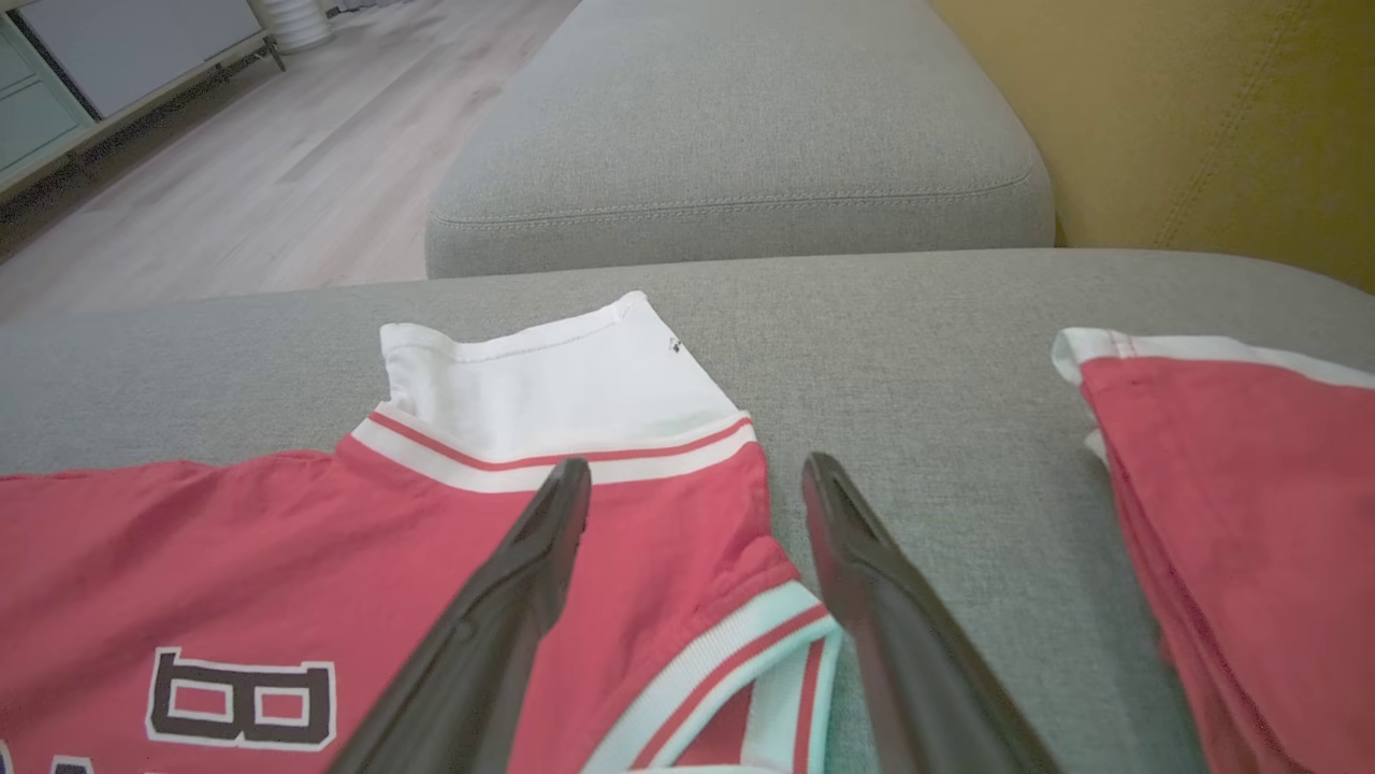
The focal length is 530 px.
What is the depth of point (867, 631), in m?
0.07
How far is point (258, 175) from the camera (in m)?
1.45
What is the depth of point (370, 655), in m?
0.16
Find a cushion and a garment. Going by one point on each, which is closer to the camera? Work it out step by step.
Cushion: pixel (709, 130), depth: about 43.6 cm
Garment: pixel (227, 595), depth: about 17.1 cm
Compare the depths: 17.1 < 43.6
Closer to the camera: garment
